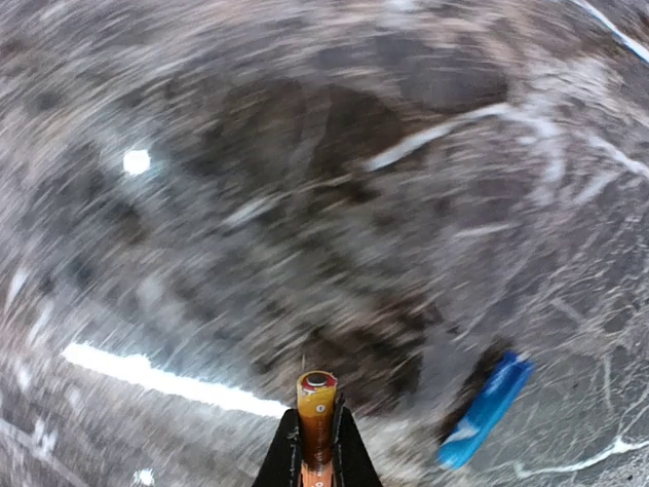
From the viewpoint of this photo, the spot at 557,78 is 7.9 centimetres away.
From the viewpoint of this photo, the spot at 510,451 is 10.2 centimetres away.
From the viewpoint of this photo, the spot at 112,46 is 8.0 centimetres away.
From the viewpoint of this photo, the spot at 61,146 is 8.6 centimetres away.
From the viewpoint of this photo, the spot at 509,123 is 8.2 centimetres away.
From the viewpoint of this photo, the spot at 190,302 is 9.4 centimetres away.
